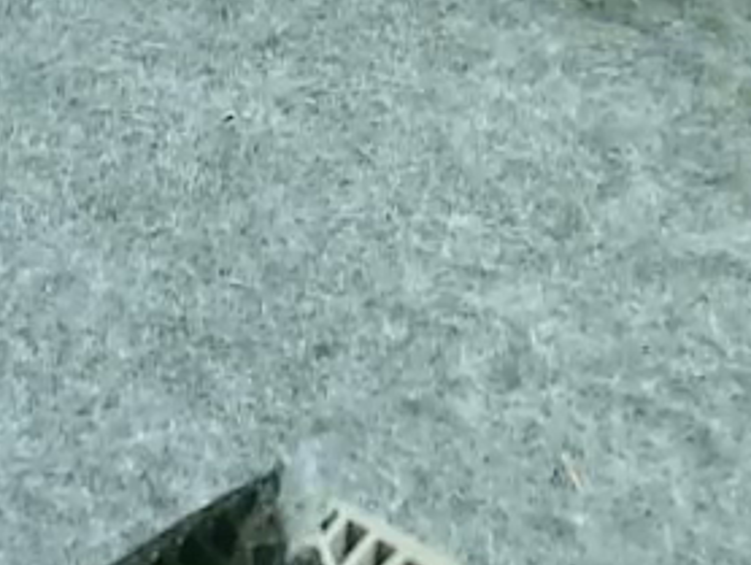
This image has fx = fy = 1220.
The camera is 6.5 inches above the work surface.
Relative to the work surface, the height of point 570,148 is 0.0 inches.
